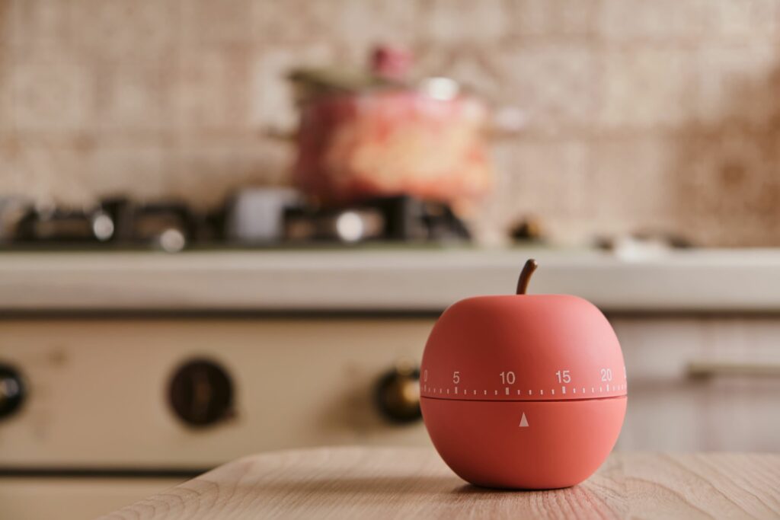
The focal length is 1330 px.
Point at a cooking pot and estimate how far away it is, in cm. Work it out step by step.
Pixel: (389, 136)
Edges: (300, 122), (486, 151)
Apparent size = √((486 - 300)² + (151 - 122)²) = 188 px
Actual size ≈ 19.8 cm
Distance from the camera = focal length × actual size / apparent size = 1330 × 19.8 / 188 = 140.1 cm
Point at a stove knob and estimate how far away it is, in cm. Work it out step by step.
Pixel: (201, 393)
Edges: (186, 362), (217, 422)
Apparent size = √((217 - 186)² + (422 - 362)²) = 68 px
Actual size ≈ 5.8 cm
Distance from the camera = focal length × actual size / apparent size = 1330 × 5.8 / 68 = 113.4 cm
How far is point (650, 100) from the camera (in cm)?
161.4
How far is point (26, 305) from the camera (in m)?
1.146
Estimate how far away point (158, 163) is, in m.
1.676
